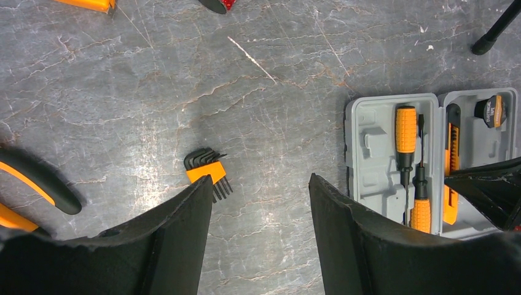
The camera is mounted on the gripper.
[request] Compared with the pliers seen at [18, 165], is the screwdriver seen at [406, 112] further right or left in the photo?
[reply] Right
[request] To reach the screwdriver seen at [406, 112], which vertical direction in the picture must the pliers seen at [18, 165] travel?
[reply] Up
